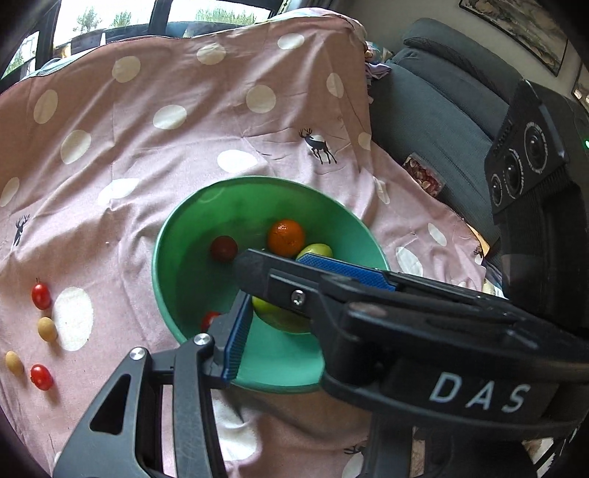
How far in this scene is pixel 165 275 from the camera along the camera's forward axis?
0.502ft

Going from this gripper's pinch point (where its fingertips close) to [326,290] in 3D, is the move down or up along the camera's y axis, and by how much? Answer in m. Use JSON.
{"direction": "up", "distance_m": 0.021}

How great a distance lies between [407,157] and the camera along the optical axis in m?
0.514

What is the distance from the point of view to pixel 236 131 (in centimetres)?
40.2

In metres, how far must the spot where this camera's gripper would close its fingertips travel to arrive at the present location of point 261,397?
0.110

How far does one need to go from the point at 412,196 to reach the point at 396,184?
5.3 centimetres

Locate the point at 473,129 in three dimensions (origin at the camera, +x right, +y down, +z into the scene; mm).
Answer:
(567, -353, 482)

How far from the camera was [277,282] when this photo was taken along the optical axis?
0.264ft

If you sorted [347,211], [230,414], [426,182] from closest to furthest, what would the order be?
[230,414] < [347,211] < [426,182]

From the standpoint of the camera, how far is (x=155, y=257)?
0.443ft

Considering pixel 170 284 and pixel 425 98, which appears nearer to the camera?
pixel 170 284

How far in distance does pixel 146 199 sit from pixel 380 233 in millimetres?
357

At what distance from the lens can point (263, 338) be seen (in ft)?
0.659

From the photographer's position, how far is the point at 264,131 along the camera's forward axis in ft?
1.391

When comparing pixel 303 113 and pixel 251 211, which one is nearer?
pixel 251 211

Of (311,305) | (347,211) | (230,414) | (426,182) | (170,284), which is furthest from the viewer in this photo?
(426,182)

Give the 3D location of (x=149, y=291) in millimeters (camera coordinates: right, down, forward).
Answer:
(-127, 44, 164)

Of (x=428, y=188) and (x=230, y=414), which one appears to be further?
(x=428, y=188)

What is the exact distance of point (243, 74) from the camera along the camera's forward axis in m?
0.395

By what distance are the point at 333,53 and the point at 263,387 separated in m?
0.631

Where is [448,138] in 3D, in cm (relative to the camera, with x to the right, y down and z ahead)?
(45.1, -30.1, 50.2)

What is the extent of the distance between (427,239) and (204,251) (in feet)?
1.440

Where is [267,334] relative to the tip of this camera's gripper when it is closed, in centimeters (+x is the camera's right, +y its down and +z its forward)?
(-2.7, 5.6, 7.3)

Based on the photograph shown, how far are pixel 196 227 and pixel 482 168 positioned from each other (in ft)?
2.340

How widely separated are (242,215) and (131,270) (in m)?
0.136

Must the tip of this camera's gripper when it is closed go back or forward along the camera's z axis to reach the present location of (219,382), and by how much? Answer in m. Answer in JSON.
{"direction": "back", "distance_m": 0.068}

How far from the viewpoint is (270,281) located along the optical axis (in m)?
0.082
